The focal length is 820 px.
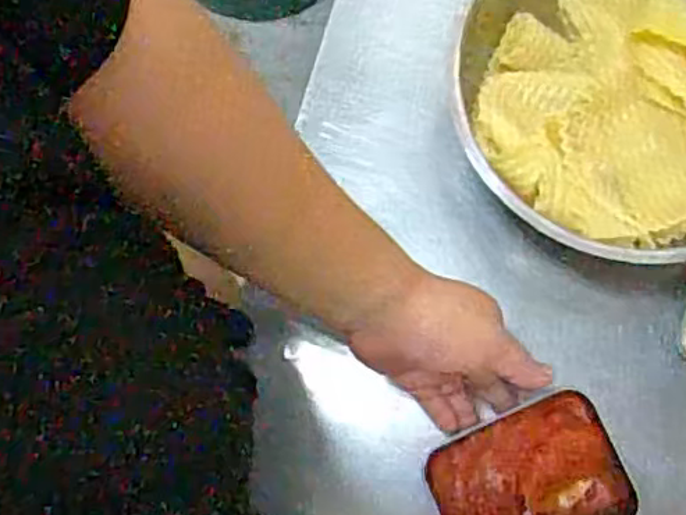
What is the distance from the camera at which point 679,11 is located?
60.7 cm

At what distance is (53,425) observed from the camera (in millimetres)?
392

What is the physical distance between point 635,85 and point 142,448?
43.8 cm

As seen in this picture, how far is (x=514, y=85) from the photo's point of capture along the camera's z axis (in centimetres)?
63.1

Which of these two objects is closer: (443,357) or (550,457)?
(443,357)

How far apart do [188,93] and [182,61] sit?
1.6 cm

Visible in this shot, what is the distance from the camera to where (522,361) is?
19.81 inches

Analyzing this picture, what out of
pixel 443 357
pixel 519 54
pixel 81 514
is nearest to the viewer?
pixel 81 514

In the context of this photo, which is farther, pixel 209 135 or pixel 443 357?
pixel 443 357

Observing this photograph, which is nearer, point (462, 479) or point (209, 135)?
point (209, 135)

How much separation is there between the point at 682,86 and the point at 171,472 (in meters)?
0.450

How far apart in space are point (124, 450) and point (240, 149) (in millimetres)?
156

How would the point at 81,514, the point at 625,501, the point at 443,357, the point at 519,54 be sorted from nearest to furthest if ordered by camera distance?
the point at 81,514 < the point at 443,357 < the point at 625,501 < the point at 519,54

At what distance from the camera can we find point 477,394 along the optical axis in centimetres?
56.5

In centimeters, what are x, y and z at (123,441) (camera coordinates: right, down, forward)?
(-10.5, 8.8, 40.5)

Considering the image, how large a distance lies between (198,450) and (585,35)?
1.410 feet

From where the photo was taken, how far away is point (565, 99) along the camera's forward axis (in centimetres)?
62.3

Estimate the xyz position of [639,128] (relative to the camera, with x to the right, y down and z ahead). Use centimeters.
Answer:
(22.6, -9.8, 61.2)

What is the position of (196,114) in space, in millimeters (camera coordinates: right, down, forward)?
(-69, -68, 391)

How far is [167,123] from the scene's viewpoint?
15.22 inches

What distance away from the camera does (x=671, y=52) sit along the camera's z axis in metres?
0.603

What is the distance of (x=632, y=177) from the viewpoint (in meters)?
0.598

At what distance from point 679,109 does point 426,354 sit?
28.8cm
